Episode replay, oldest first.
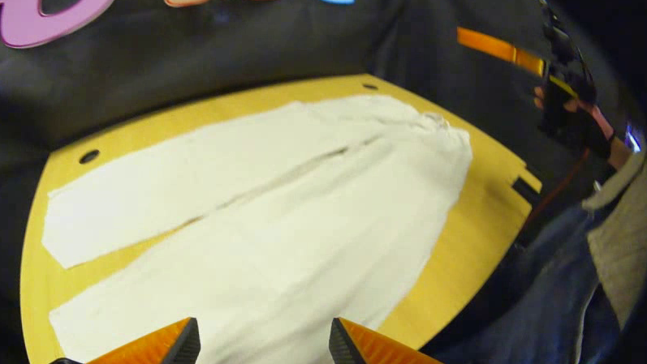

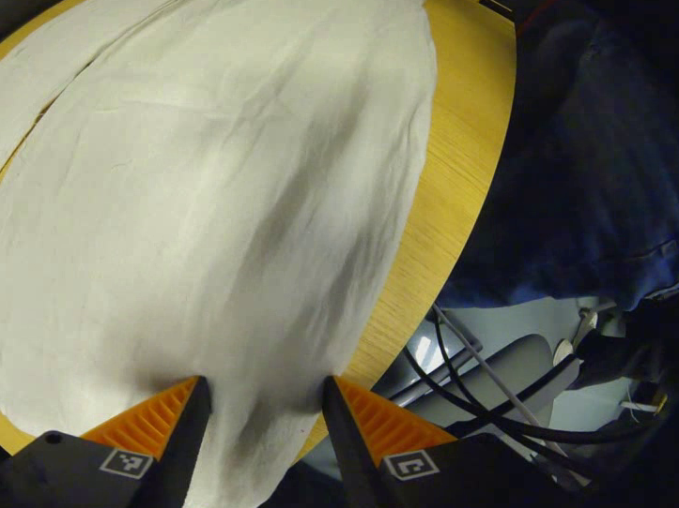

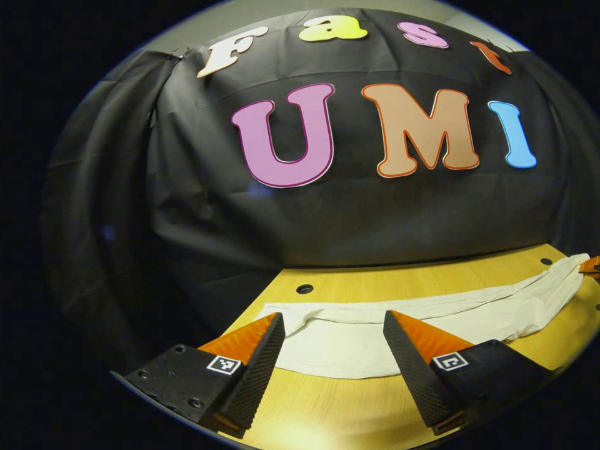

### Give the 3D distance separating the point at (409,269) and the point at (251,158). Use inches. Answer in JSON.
{"answer_in": 24.0}

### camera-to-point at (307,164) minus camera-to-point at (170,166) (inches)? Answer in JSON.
{"answer_in": -3.6}

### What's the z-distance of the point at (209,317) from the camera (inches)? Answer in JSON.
{"answer_in": 29.5}

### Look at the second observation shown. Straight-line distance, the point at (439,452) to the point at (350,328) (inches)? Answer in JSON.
{"answer_in": 3.4}

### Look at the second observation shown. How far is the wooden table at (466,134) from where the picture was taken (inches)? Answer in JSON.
{"answer_in": 6.7}

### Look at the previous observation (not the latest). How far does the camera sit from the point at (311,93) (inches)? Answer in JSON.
{"answer_in": 5.9}

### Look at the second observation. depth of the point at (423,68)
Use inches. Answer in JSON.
{"answer_in": 6.6}

